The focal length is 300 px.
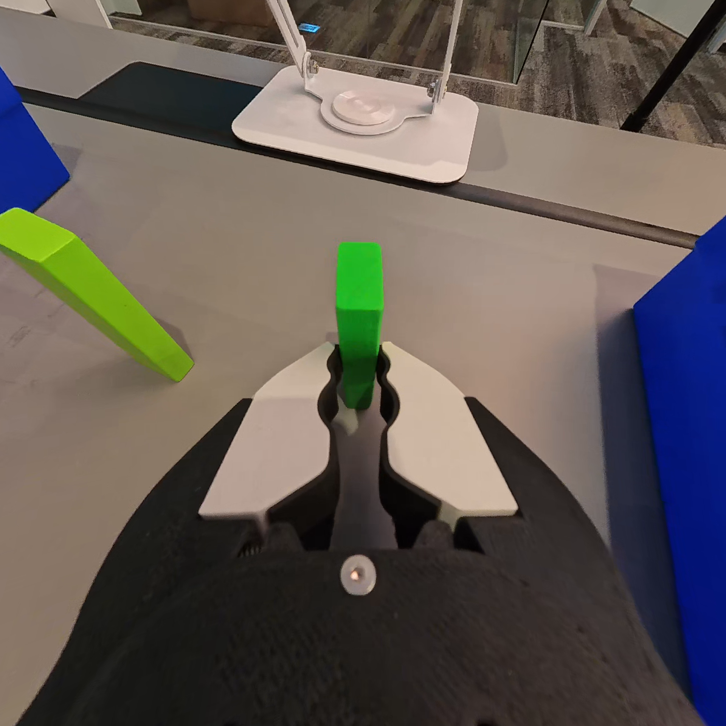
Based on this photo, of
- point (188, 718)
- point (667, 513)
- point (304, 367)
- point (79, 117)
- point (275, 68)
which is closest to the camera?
point (188, 718)

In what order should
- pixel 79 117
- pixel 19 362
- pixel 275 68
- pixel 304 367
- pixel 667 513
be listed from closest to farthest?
pixel 304 367
pixel 667 513
pixel 19 362
pixel 79 117
pixel 275 68

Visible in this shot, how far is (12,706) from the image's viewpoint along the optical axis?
0.112 meters

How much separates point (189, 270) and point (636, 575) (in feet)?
0.999

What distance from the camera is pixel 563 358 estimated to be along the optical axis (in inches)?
7.64

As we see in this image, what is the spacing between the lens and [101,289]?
11.5cm

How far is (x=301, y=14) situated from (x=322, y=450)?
369.0 centimetres

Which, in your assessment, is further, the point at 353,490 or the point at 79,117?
the point at 79,117

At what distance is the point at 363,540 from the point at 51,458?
0.160 m

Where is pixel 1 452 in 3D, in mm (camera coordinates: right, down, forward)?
(-180, 45, 152)

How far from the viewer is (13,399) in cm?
16.4

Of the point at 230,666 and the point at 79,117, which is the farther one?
the point at 79,117

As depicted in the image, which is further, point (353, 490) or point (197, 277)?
point (197, 277)

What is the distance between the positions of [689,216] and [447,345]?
0.270 metres

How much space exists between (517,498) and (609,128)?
452 millimetres

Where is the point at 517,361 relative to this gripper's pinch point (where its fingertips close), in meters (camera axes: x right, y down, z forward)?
(0.099, 0.006, 0.046)

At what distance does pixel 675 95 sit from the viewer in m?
2.019

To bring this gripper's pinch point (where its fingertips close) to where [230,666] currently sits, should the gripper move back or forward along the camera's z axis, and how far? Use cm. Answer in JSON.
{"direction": "back", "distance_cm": 10.4}

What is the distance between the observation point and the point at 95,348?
0.181m

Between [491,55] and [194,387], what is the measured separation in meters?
3.203

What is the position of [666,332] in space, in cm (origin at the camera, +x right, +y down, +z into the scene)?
(17.7, -1.8, 17.7)

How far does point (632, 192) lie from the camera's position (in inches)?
10.97

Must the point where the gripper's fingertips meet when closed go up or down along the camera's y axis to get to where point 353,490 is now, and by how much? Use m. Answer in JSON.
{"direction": "down", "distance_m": 0.071}

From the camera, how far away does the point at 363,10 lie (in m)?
2.546

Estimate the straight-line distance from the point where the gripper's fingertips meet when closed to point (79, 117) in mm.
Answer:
380

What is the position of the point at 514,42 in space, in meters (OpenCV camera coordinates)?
(1.163, -2.455, 2.334)

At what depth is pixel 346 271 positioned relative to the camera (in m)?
0.098
